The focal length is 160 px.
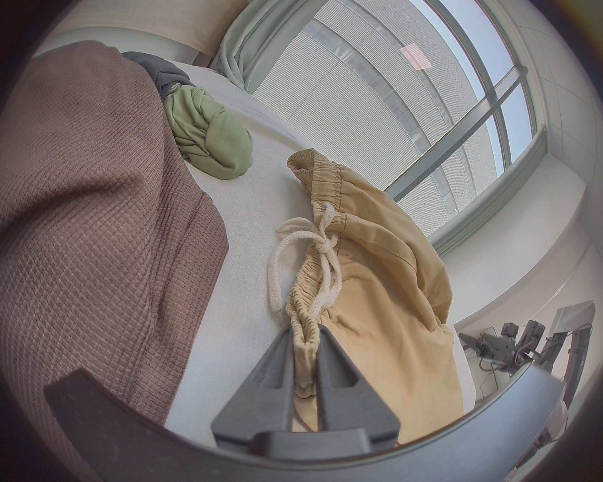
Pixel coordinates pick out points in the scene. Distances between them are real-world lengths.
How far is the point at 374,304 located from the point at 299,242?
9.4cm

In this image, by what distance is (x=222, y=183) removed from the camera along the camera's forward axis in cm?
13.4

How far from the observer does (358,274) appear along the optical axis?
5.75 inches

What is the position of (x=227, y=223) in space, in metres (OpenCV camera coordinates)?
(-0.054, -0.013, 0.113)

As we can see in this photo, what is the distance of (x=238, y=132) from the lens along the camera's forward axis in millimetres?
134

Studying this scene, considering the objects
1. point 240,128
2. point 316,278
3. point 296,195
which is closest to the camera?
point 316,278

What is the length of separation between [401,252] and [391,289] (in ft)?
0.135

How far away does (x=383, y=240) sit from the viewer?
135 millimetres

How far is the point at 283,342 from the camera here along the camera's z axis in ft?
0.220

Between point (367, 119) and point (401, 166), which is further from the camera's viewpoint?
point (401, 166)

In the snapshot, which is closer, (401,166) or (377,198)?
(377,198)

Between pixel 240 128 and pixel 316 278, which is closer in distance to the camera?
pixel 316 278

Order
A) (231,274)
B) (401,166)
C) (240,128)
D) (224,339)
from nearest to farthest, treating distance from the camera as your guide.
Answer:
(224,339)
(231,274)
(240,128)
(401,166)

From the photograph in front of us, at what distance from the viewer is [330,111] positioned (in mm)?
891

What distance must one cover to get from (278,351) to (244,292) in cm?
4.1

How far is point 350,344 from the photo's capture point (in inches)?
4.44

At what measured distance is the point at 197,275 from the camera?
70 mm

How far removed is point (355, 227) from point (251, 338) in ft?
0.383

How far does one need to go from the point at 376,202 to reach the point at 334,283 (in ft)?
0.289

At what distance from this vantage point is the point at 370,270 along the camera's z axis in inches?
5.86

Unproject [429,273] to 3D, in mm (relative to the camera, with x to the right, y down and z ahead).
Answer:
(150, 38, 158)

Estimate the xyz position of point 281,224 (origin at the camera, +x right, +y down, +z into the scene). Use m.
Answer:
(-0.018, -0.016, 0.152)

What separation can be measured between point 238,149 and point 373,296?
19.0 centimetres
